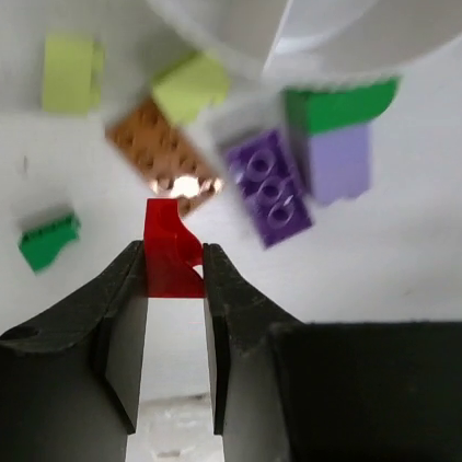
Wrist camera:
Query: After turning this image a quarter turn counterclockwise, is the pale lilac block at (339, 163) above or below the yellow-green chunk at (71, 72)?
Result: Above.
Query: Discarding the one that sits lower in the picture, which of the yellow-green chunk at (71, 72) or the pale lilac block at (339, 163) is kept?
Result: The yellow-green chunk.
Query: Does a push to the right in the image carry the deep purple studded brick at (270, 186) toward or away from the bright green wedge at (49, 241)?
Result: Away from.
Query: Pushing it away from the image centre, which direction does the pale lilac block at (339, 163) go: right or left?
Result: Right.
